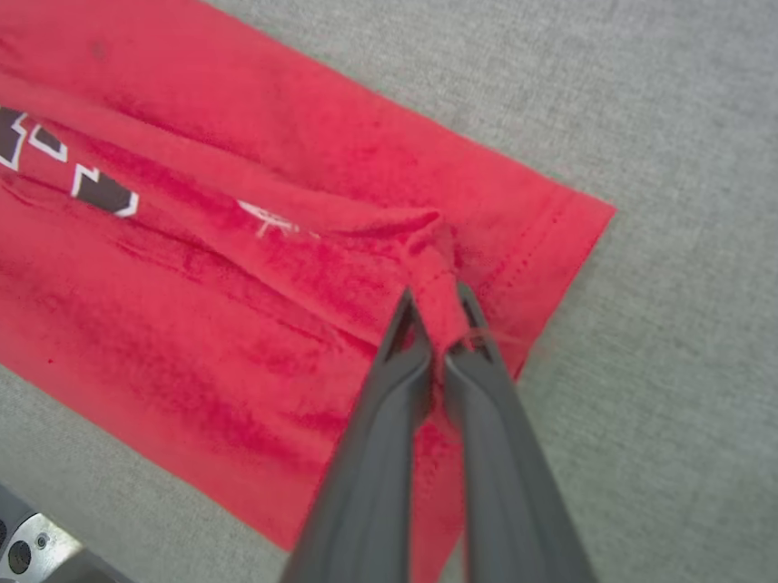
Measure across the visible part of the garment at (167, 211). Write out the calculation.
Real span ≈ 15.0 cm
Opposite edges: (70, 407), (258, 32)
Apparent span = sqrt((258 - 70)^2 + (407 - 32)^2) = 419 px
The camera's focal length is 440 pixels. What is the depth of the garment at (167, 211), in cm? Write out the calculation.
Depth = focal length * real span / apparent span = 440 * 15.0 / 419 = 15.8 cm
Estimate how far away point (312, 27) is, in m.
0.16
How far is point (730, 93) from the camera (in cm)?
13.8
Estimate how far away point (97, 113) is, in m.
0.15
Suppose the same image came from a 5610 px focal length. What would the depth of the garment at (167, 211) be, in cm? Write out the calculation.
Depth = focal length * real span / apparent span = 5610 * 15.0 / 419 = 200.8 cm
